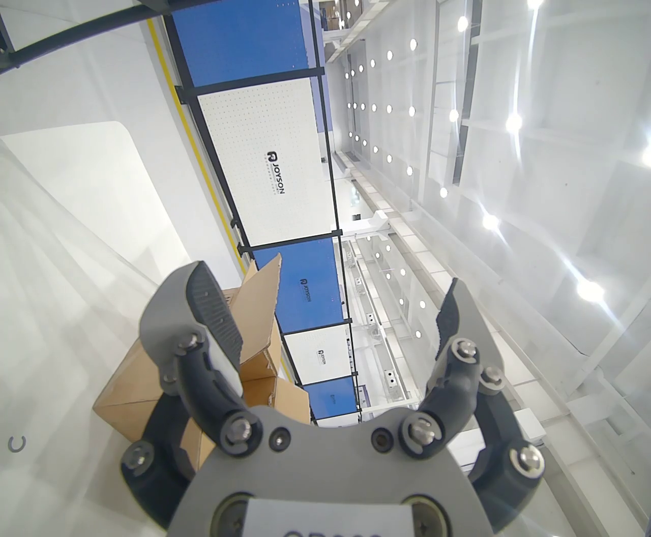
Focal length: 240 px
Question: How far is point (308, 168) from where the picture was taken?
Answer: 2391 mm

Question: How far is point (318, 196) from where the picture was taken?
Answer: 2561 mm

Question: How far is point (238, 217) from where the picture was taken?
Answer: 2576 mm

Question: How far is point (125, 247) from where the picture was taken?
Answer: 414 mm

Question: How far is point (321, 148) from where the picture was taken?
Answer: 2304 mm

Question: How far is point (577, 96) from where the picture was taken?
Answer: 3003 mm

